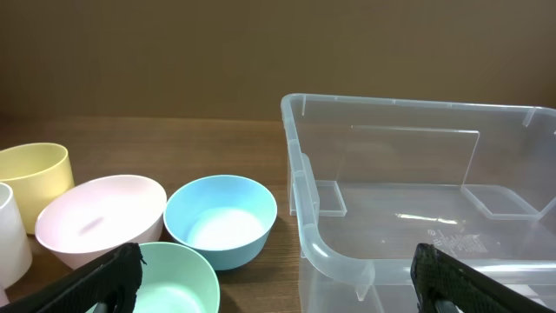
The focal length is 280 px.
| Aim at the white cup at (16, 257) image vertical direction | down |
| claw tip to the yellow cup at (31, 176) distance | 0.30 m |
| end effector lateral offset to the white cup at (16, 257) | 0.24 m left |
